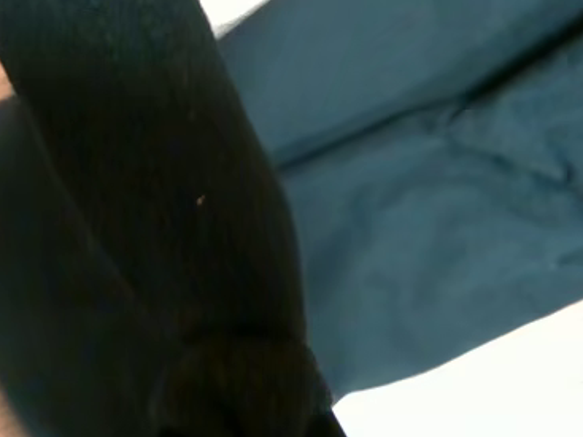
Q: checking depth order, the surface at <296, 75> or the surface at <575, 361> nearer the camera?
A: The surface at <296, 75>
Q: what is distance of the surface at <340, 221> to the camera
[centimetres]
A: 21 cm
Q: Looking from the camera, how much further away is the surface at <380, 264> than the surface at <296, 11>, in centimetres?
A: 3 cm
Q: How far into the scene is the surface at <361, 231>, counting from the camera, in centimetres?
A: 21 cm
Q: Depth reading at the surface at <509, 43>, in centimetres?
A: 20 cm
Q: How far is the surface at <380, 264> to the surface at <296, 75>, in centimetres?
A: 8 cm
